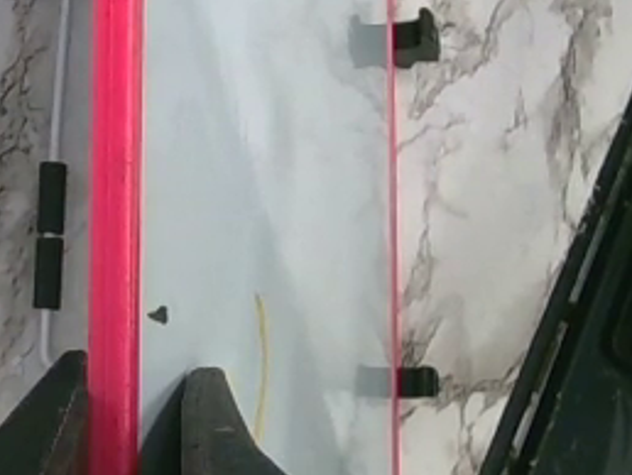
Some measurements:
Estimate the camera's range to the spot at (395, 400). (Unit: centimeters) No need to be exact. About 43 cm.
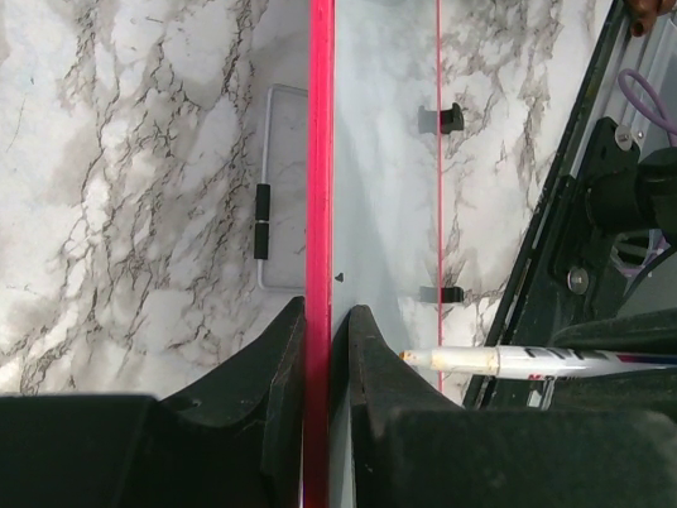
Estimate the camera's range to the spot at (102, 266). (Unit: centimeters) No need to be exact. About 31 cm.
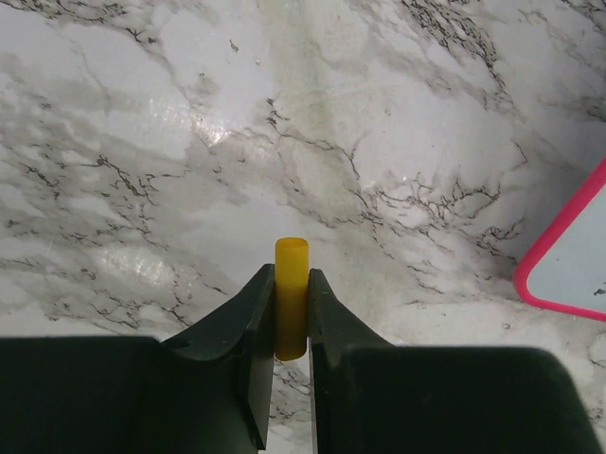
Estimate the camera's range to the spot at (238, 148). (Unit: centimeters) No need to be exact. About 20 cm.
